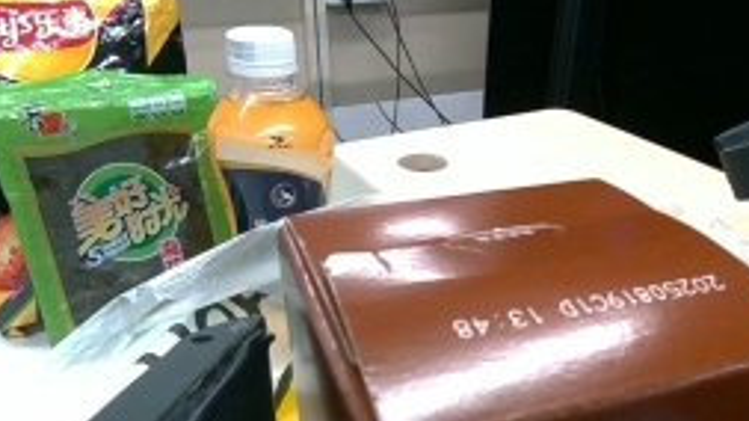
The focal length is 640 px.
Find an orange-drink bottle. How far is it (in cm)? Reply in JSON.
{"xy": [273, 134], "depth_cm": 29.0}
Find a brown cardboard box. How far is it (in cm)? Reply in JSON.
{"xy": [561, 369], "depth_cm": 6.5}
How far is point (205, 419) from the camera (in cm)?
7.5
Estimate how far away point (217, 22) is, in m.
1.476
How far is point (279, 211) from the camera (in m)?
0.309
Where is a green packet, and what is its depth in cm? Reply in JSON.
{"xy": [99, 146], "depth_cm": 31.8}
